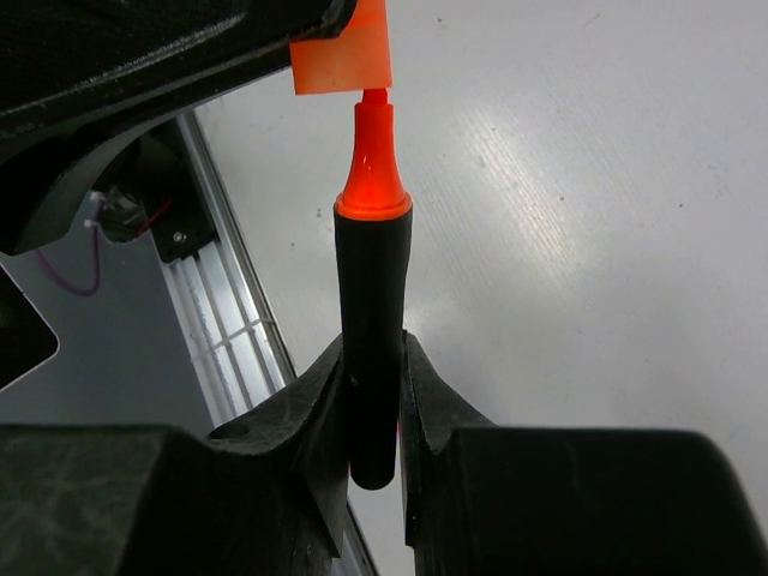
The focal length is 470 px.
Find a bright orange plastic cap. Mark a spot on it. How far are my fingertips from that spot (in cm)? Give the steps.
Where the fingertips would meet: pixel (376, 344), depth ≈ 14.9 cm
Bright orange plastic cap: pixel (348, 63), depth ≈ 7.7 cm
Forward = object depth - fingertip depth = 7.7 - 14.9 = -7.2 cm
Right of the fingertips ≈ -0.2 cm
Down from the fingertips ≈ -5.5 cm
Total distance = √(forward² + right² + down²) = √((-7.2)² + (-0.2)² + (-5.5)²) = 9.1 cm
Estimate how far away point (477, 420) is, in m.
0.08
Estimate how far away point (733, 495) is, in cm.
3.1
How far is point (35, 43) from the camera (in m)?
0.07
